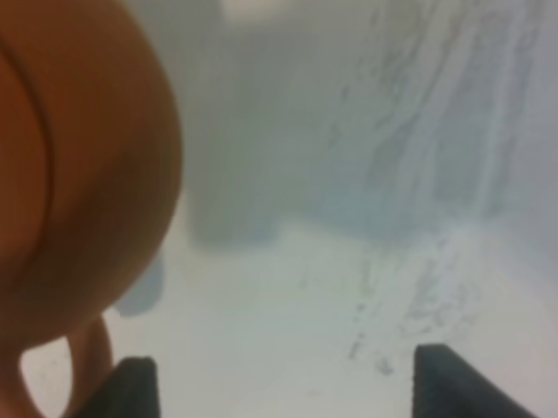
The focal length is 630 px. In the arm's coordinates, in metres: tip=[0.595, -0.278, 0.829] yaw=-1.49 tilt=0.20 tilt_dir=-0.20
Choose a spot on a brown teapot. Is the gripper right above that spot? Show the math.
Brown teapot: at (50, 147)
Where the gripper would land: (243, 271)
Offset right in the image ~ -0.039 m
Offset up in the image ~ 0.043 m
Image right, in the arm's axes = (cos(yaw), sin(yaw)) = (cos(-1.49), sin(-1.49)) = (0.081, -0.997)
Image up, in the arm's axes = (-sin(yaw), cos(yaw)) = (0.997, 0.081)
Move = offset right * image right + offset up * image up = -0.039 * (0.081, -0.997) + 0.043 * (0.997, 0.081) = (0.040, 0.042) m
New position = tip + move = (0.595, -0.278) + (0.040, 0.042) = (0.635, -0.236) m
Length of the move = sqrt(0.040**2 + 0.042**2) = 0.058 m
Lined up (within 0.02 m)? 0.058 >= 0.02, so no
